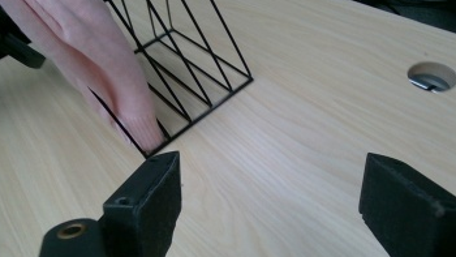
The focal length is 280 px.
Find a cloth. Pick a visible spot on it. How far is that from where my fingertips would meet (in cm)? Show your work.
Where the fingertips would meet: pixel (265, 165), depth ≈ 11.2 cm
Cloth: pixel (107, 64), depth ≈ 24.1 cm
Forward = object depth − fingertip depth = 24.1 − 11.2 = 12.9 cm
Right of the fingertips ≈ -12.5 cm
Down from the fingertips ≈ -7.8 cm
Distance = √(forward² + right² + down²) = √(12.9² + (-12.5)² + (-7.8)²) = 19.6 cm
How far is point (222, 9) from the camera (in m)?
0.464
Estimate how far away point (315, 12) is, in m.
0.420
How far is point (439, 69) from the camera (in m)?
0.328
